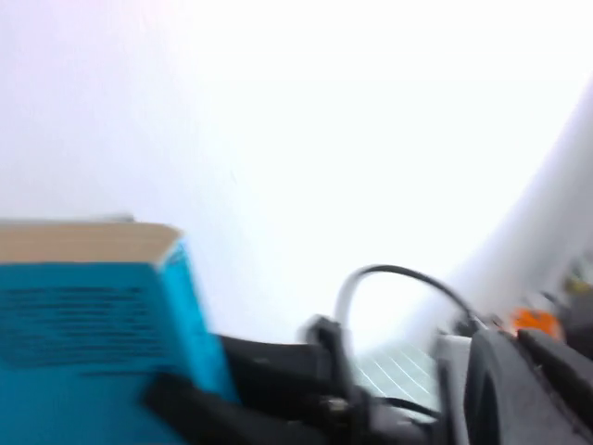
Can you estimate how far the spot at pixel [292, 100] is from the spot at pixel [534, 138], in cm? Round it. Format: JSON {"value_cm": 51}
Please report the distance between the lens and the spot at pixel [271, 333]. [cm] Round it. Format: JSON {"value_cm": 74}
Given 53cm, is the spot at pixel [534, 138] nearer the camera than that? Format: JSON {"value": false}
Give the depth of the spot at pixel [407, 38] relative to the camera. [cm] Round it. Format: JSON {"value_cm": 65}
